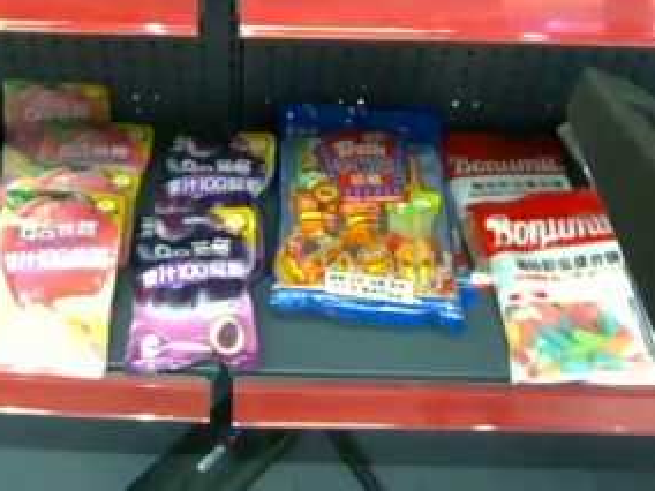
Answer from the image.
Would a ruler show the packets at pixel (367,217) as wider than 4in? yes
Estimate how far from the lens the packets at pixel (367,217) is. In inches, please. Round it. About 26in from the camera.
